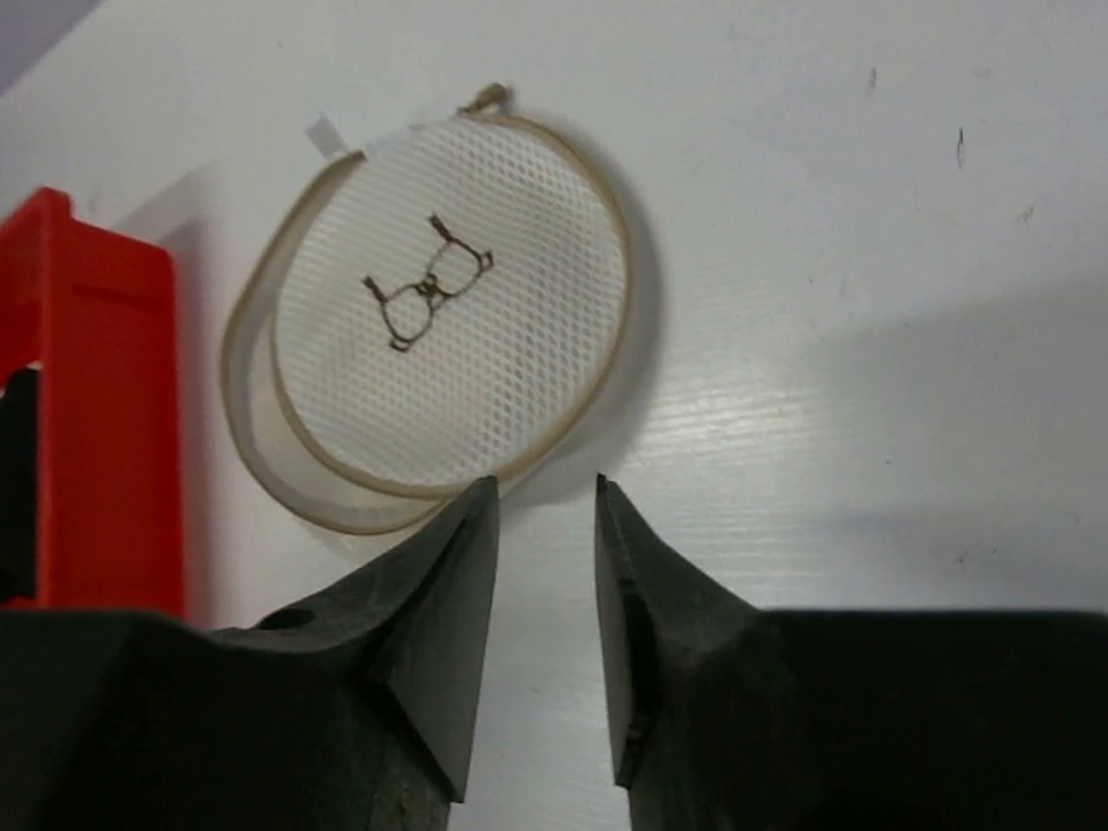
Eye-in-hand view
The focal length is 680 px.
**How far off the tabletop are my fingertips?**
About 0.105 m.

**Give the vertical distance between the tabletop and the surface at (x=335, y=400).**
About 0.046 m.

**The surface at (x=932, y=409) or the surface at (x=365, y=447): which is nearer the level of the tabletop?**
The surface at (x=932, y=409).

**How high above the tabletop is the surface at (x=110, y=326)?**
About 0.044 m.

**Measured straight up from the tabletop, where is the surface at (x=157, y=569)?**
About 0.017 m.

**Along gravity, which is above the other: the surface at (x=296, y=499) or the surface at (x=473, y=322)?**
The surface at (x=296, y=499).

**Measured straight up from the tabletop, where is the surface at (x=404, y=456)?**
About 0.039 m.

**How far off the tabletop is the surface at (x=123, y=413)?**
About 0.037 m.

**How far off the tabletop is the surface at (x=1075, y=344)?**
About 0.000 m.

